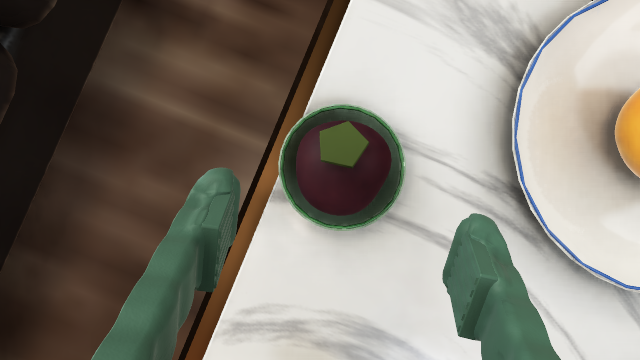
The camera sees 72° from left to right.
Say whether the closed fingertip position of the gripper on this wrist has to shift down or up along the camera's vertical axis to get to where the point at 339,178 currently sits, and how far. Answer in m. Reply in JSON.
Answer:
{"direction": "up", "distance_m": 0.021}

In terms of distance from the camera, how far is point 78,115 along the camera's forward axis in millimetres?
724

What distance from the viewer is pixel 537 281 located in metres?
0.29

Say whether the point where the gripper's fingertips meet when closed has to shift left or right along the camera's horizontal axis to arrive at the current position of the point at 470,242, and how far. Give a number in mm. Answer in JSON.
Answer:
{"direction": "right", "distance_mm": 44}

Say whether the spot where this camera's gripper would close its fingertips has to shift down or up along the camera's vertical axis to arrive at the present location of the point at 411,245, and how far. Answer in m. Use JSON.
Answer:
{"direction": "down", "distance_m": 0.024}

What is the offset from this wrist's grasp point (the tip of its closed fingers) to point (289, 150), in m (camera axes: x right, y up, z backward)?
(-0.029, 0.038, -0.103)

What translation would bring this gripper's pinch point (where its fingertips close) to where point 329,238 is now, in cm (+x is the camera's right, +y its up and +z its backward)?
(-0.3, -1.9, -11.6)

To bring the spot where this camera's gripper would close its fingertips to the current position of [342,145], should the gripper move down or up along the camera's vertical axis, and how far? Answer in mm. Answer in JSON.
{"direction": "up", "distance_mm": 39}

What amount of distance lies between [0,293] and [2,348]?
0.09 meters

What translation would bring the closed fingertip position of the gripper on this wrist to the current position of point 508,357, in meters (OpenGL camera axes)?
(0.040, -0.027, 0.059)

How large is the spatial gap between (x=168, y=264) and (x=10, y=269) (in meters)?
0.75

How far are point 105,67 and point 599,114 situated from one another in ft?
2.32

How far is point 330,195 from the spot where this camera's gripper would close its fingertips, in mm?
75

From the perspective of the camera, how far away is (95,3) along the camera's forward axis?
0.57 meters

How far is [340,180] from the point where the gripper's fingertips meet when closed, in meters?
0.07

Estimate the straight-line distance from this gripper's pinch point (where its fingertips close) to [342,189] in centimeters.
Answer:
7.2

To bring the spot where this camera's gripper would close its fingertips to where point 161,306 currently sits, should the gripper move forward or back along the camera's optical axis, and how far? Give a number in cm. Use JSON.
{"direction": "back", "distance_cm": 7.3}

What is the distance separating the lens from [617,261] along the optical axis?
0.921ft

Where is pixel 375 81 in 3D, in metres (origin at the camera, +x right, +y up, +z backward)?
(0.038, 0.067, -0.299)

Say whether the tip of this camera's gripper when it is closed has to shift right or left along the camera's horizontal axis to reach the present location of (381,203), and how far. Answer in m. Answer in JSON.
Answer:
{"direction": "right", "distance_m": 0.029}
